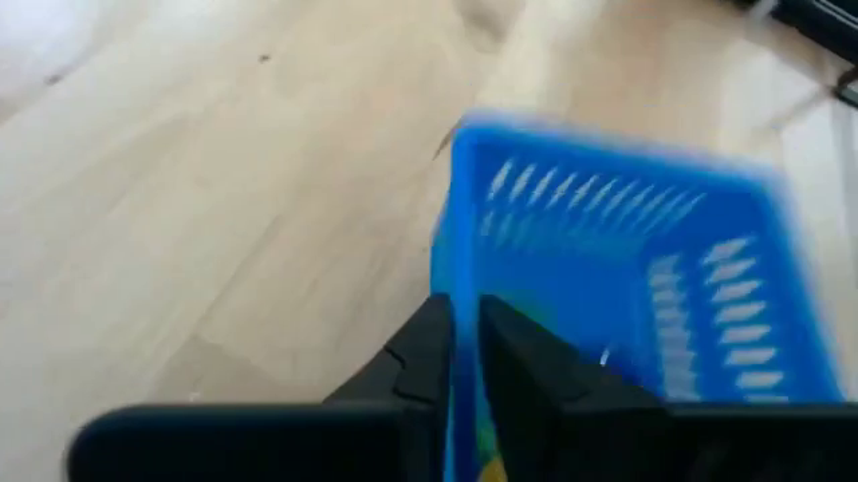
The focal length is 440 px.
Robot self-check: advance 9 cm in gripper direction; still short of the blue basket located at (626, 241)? No
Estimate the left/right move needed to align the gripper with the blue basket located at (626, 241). Right 7.0 cm
